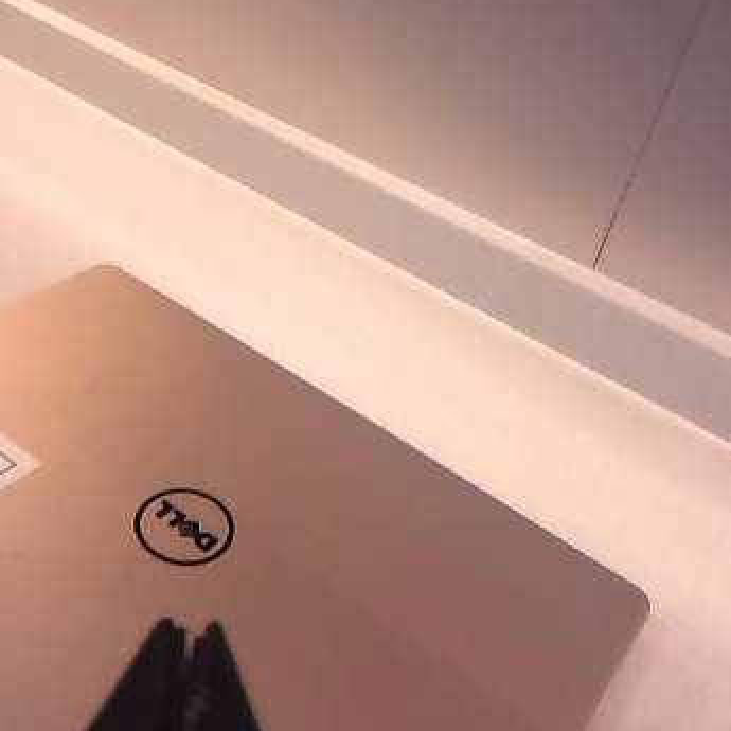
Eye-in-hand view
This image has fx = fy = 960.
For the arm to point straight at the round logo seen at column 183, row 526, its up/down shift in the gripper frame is 20 cm down.
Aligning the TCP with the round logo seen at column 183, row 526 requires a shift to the left.
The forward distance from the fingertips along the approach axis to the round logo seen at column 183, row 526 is 22 cm.
